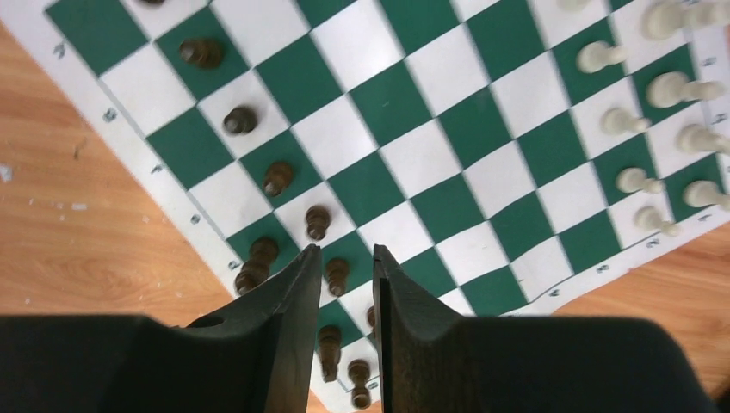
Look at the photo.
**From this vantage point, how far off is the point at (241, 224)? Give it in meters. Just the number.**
0.231

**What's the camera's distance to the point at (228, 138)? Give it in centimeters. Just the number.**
21.3

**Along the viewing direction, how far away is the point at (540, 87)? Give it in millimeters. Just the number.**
215

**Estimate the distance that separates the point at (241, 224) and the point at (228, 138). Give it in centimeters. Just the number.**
5.3

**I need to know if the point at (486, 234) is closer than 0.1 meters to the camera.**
nope

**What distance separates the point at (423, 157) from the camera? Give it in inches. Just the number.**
8.8

